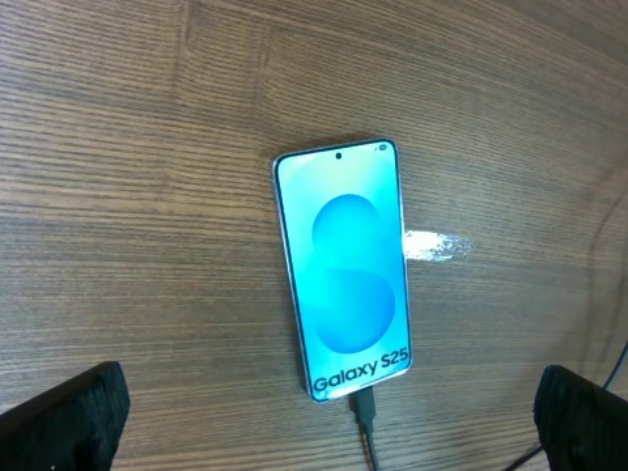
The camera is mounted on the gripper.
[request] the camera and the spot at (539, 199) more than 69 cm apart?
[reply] nope
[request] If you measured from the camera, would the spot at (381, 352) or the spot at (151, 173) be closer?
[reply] It looks like the spot at (151, 173) is nearer.
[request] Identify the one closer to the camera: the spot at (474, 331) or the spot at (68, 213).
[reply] The nearer one is the spot at (68, 213).
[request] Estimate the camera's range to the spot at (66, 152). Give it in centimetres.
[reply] About 18.1 cm from the camera.
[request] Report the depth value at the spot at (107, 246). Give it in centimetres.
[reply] Close to 19.5 cm.
